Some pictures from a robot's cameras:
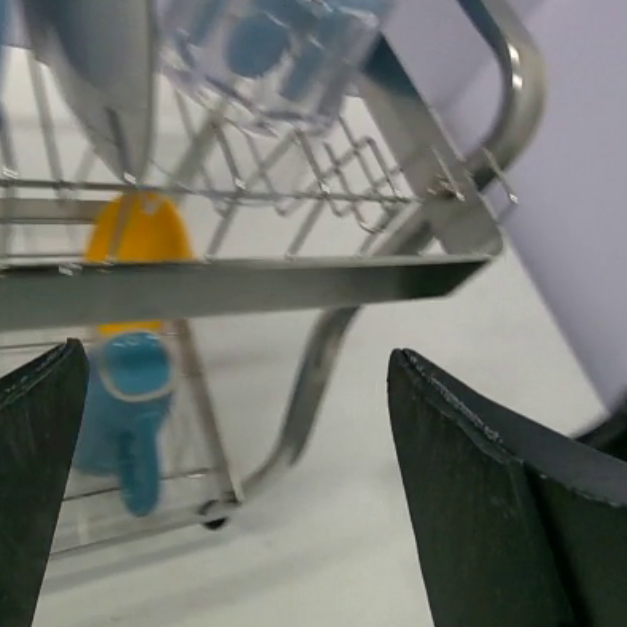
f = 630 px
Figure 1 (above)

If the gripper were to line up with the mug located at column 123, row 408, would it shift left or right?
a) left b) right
a) left
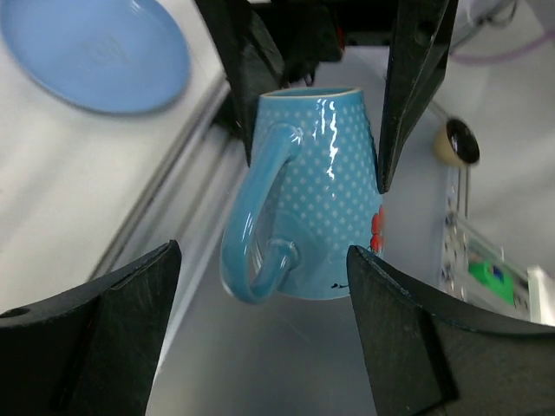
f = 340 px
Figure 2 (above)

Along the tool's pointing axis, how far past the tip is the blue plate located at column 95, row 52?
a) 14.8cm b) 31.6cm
b) 31.6cm
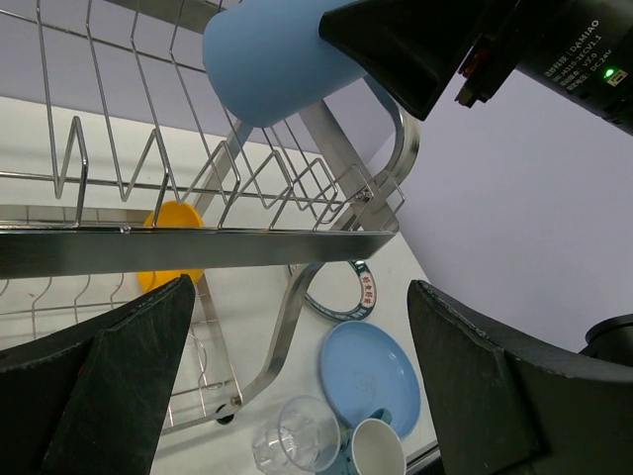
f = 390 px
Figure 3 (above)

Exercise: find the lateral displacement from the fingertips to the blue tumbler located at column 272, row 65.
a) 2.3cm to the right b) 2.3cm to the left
b) 2.3cm to the left
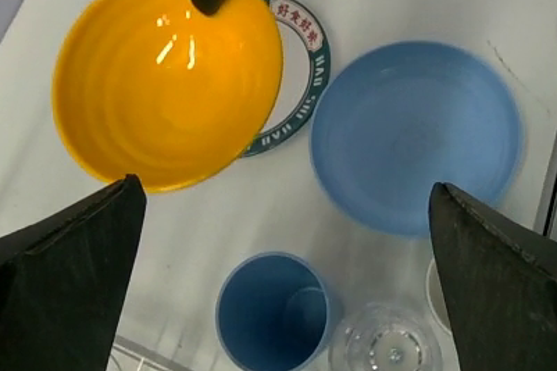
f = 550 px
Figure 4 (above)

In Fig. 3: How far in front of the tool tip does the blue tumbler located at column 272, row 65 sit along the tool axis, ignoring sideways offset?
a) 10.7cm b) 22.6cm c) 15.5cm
c) 15.5cm
